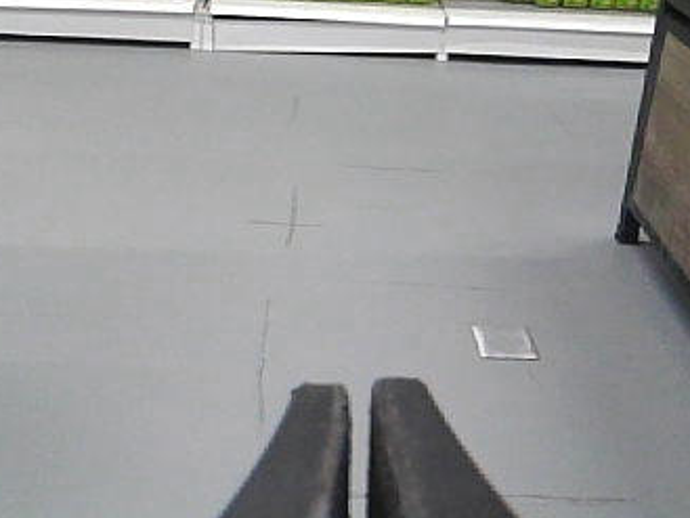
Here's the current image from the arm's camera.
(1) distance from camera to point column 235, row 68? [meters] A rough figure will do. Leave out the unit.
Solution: 3.75
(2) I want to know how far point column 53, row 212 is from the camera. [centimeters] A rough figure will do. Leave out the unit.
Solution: 253
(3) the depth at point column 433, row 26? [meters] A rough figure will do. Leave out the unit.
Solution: 3.91
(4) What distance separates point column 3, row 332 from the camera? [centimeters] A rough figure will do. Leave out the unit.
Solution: 202
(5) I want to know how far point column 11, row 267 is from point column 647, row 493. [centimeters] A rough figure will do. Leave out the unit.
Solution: 138
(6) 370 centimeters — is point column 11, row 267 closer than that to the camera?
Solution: yes
